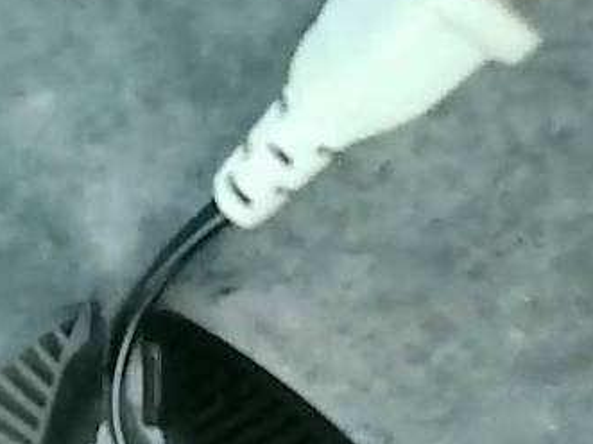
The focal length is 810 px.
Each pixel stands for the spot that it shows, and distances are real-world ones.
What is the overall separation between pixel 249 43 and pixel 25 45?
3.1cm

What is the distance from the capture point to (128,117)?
11.7 centimetres

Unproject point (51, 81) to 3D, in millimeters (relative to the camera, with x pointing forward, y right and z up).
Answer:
(109, -34, 20)

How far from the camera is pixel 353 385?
155 mm

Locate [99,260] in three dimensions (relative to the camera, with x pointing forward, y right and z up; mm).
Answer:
(132, -32, -6)

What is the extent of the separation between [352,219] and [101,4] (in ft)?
0.168

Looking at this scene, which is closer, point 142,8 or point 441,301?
point 142,8

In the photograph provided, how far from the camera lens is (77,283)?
134 millimetres

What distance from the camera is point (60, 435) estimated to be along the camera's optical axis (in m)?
0.097

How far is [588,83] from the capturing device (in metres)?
0.127

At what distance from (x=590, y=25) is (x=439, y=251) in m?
0.041

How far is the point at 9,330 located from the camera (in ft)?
0.440

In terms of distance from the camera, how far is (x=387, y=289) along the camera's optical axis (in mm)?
142

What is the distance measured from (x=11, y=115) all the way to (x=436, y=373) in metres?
0.092

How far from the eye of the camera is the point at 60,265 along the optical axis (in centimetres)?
13.0

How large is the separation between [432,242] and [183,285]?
41 mm

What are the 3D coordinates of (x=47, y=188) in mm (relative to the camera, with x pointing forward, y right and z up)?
(120, -38, 5)

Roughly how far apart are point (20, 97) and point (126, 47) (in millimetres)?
17

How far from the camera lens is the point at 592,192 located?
0.140 metres
